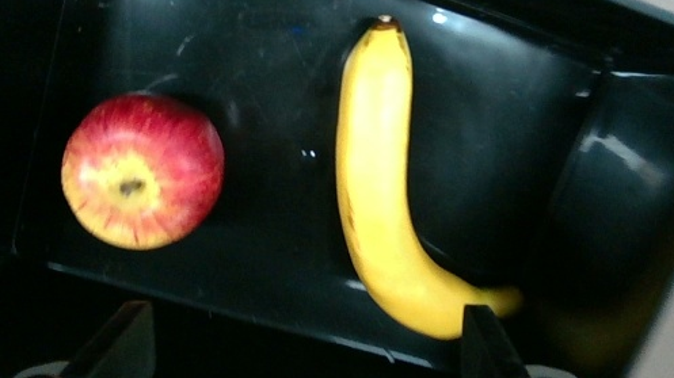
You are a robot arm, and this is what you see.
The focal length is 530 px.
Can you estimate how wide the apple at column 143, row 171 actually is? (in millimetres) 71 mm
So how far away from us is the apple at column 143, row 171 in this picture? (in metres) 0.233 m
